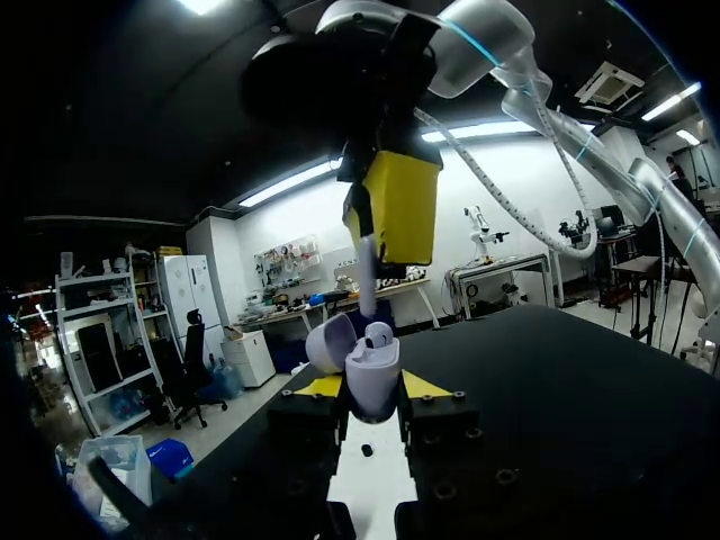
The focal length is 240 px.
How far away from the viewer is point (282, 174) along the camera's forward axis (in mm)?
2916

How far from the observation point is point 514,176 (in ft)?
8.92

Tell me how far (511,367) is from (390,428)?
0.22 meters

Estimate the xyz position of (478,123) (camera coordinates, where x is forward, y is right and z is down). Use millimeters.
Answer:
(2303, 1294, -2028)

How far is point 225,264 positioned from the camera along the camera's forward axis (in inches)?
125.53

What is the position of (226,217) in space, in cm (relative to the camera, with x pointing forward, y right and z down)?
(339.3, -257.6, -112.8)

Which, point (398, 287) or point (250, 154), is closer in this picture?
point (398, 287)

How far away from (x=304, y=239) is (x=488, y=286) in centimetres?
264.7

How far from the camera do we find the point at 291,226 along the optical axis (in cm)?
339.2

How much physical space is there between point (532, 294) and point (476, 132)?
228.4 cm

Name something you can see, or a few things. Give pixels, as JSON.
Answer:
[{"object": "case", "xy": [371, 385]}]

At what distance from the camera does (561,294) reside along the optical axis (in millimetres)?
2253

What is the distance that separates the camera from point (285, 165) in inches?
114.72

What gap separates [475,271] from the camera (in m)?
2.11

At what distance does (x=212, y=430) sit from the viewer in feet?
4.67

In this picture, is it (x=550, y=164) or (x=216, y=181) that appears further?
(x=216, y=181)

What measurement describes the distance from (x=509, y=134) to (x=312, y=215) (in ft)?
10.77

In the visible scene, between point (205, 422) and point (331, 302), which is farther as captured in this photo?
point (331, 302)
